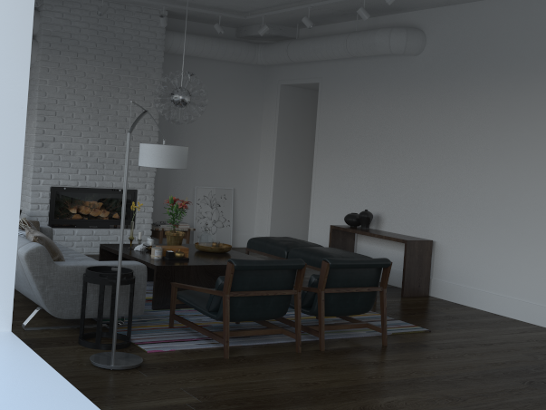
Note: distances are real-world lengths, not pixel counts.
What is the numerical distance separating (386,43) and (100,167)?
3851 millimetres

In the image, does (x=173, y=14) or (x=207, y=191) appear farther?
(x=207, y=191)

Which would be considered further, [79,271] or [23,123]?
[79,271]

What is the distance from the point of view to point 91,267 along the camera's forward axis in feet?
19.4

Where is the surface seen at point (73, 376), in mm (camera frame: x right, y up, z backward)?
(-1239, -1064, -5011)

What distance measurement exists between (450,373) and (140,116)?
2851 millimetres

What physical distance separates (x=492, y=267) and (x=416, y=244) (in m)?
0.86

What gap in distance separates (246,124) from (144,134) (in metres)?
2.02

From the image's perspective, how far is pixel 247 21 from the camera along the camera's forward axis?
10.9m

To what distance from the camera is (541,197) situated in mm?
7909

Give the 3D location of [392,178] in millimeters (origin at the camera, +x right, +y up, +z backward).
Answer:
(1417, 323, -9657)

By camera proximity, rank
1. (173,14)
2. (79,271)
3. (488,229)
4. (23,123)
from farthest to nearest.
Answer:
(173,14)
(488,229)
(79,271)
(23,123)

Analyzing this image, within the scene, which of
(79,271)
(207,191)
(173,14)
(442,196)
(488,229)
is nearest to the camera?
(79,271)

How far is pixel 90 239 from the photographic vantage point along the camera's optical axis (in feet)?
33.1

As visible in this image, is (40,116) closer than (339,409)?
No

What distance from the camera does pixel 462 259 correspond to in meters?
8.74

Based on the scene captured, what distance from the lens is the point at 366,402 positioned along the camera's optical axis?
198 inches

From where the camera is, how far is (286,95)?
1177 cm

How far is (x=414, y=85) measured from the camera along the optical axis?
937 cm

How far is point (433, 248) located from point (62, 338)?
183 inches

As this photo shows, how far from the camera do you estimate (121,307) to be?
6156 mm

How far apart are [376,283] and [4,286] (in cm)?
363

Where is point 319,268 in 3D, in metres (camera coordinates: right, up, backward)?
(0.47, -0.64, -8.33)
